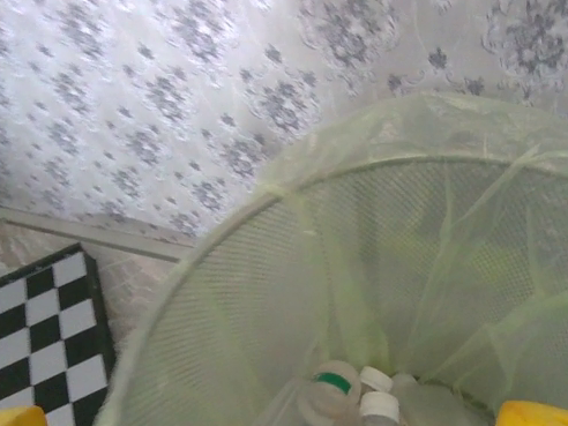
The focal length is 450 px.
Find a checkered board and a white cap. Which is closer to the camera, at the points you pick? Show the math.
Checkered board: at (31, 344), depth: about 51.2 cm
White cap: at (375, 379), depth: about 39.0 cm
Compare the depths: 39.0 < 51.2
Answer: white cap
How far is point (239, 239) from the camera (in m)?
0.229
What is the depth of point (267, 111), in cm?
37.8
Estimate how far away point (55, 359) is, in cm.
49.2
